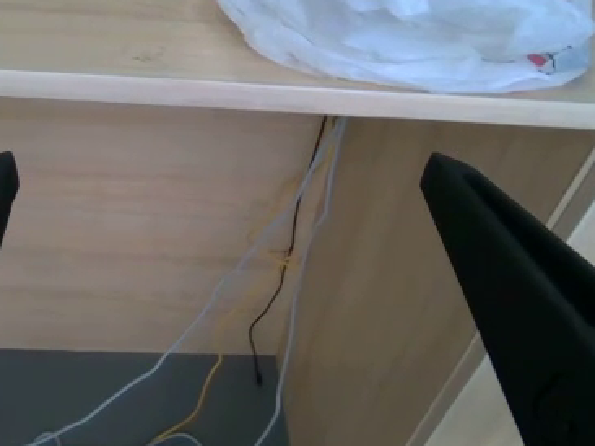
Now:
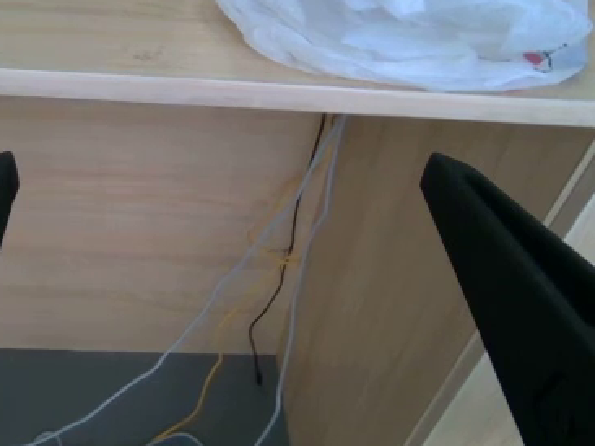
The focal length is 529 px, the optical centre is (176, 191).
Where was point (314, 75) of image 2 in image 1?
[316, 77]
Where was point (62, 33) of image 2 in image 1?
[62, 34]
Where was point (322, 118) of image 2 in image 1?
[323, 119]
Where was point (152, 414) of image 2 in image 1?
[151, 415]
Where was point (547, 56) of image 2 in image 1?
[550, 57]
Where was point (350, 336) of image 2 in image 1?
[350, 337]
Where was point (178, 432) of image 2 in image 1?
[177, 432]
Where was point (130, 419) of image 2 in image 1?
[130, 419]
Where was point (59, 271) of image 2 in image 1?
[59, 271]
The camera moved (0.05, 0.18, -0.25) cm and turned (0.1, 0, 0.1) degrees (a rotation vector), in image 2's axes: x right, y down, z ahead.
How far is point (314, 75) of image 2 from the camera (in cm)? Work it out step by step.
Match in image 1: (316, 77)
Lens distortion: small
Without the rotation = (316, 77) rotated by (-0.1, 0, -0.1) degrees = (316, 78)
Disparity in y = 78 - 75 = 3 px, too small to triangulate
Depth: about 34.7 cm
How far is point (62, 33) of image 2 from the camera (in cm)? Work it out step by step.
Match in image 1: (62, 34)
Lens distortion: small
Without the rotation = (62, 34) rotated by (-0.1, 0, -0.1) degrees = (62, 35)
Disparity in y = 35 - 33 = 2 px, too small to triangulate
Depth: about 38.3 cm
